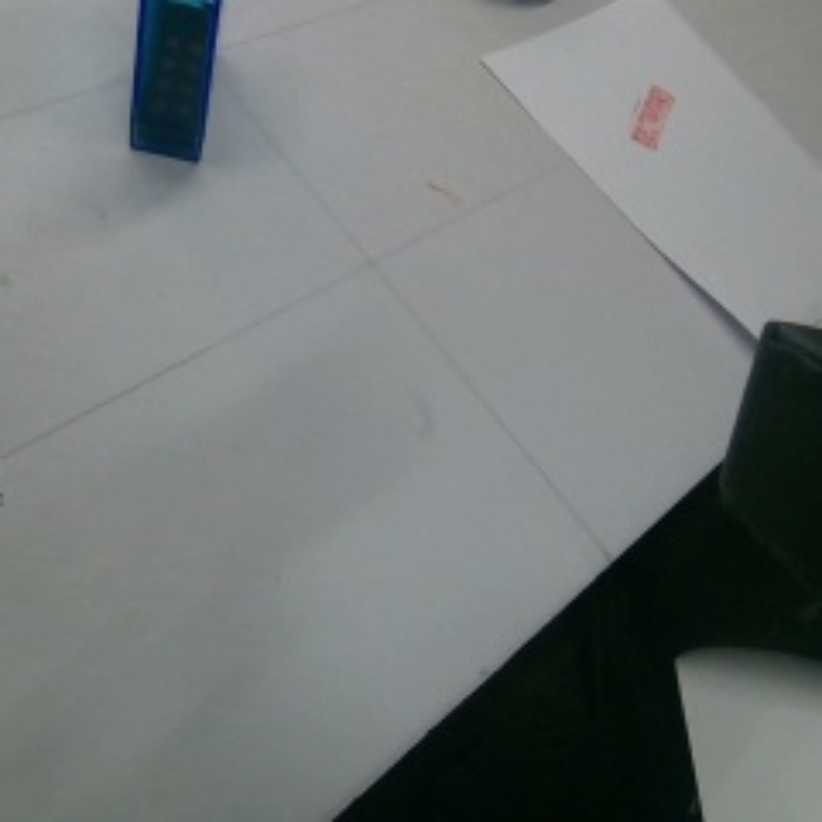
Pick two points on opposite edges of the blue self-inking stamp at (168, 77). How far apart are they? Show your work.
True span ≈ 2.0 cm
Opposite edges: (134, 74), (209, 81)
Span in pixels = √((209 − 134)² + (81 − 74)²) = 75 px
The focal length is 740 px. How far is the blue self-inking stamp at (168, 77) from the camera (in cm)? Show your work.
Distance = focal length × true span ÷ span in pixels = 740 × 2.0 ÷ 75 = 19.7 cm
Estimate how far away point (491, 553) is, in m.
0.186
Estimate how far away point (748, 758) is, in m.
0.207
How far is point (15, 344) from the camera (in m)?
0.179
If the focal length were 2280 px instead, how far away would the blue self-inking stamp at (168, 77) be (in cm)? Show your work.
Distance = focal length × true span ÷ span in pixels = 2280 × 2.0 ÷ 75 = 60.8 cm
